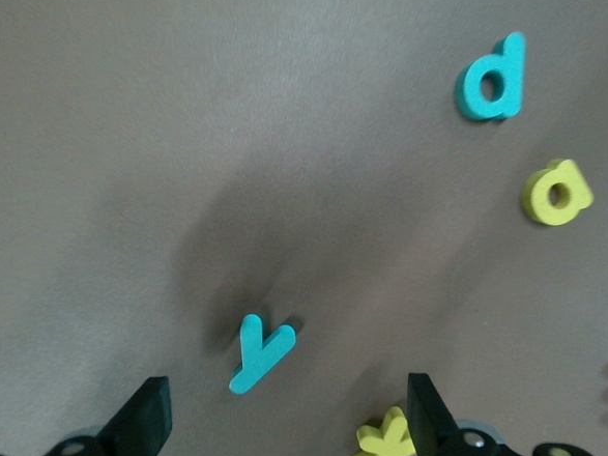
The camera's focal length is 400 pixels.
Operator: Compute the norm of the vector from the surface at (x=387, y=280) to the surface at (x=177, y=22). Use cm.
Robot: That's roughly 13.0cm.
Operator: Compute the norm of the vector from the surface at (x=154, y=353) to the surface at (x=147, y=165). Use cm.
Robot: That's roughly 7.8cm.
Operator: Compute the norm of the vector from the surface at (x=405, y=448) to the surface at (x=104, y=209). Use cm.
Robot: That's roughly 16.6cm.
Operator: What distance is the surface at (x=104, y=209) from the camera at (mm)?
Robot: 157mm.
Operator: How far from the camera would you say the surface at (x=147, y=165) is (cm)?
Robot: 15.5cm or so.
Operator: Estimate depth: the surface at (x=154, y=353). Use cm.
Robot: I'd estimate 16.8cm.
